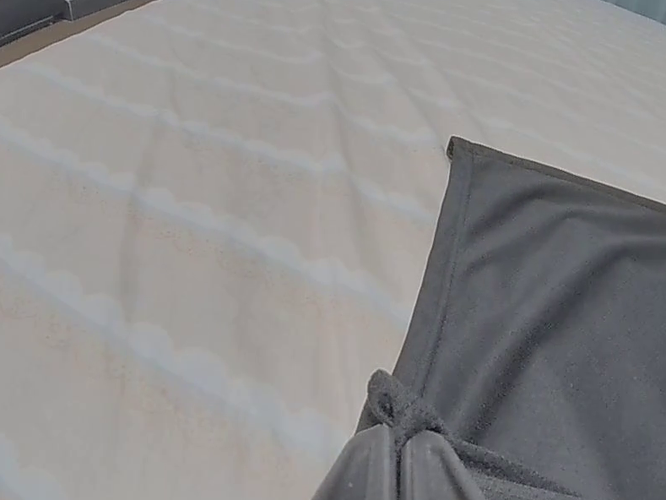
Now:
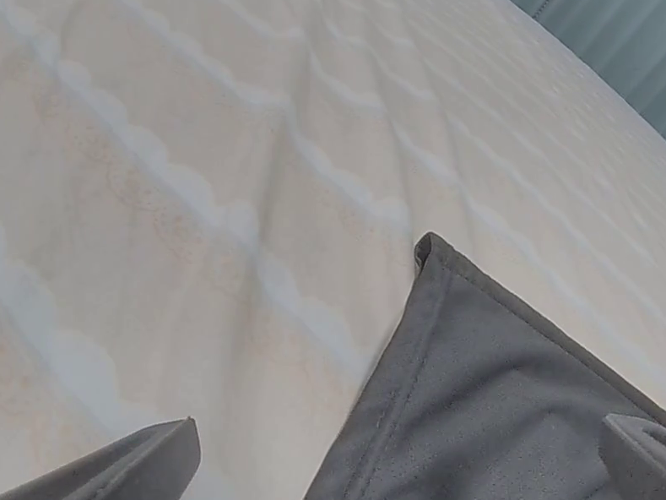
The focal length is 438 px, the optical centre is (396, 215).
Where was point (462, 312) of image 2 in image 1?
[488, 173]
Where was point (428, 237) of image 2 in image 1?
[451, 140]
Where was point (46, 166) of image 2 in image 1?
[212, 173]
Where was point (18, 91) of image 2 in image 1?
[171, 144]
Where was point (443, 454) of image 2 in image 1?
[498, 246]
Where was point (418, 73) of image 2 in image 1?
[412, 49]
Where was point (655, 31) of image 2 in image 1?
out of view
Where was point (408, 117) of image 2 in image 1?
[416, 79]
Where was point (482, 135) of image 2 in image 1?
[475, 73]
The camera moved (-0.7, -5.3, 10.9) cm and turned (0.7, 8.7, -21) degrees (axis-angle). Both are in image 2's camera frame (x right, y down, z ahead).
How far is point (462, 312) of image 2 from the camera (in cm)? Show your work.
Same point in image 1: (488, 173)
Lens distortion: small
Without the rotation = (488, 173) rotated by (-0.7, -8.7, 21) degrees = (429, 202)
Disparity in y = 202 - 312 = -110 px
Pixels from centre = 202 - 215 = -13 px
Depth = (focal length × move down - pixels from centre × move ahead) / disparity = (438 × (-5.3) - (-13) × 10.9) / (-110) = (-2321.4 - (-141.7)) / (-110) = -2179.7 / (-110) = 19.8 cm
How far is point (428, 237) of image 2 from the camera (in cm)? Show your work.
Same point in image 1: (451, 140)
Lens distortion: small
Without the rotation = (451, 140) rotated by (-0.7, -8.7, 21) degrees = (408, 159)
Disparity in y = 159 - 237 = -78 px
Pixels from centre = 159 - 215 = -56 px
Depth = (focal length × move down - pixels from centre × move ahead) / disparity = (438 × (-5.3) - (-56) × 10.9) / (-78) = (-2321.4 - (-610.4)) / (-78) = -1711 / (-78) = 21.9 cm
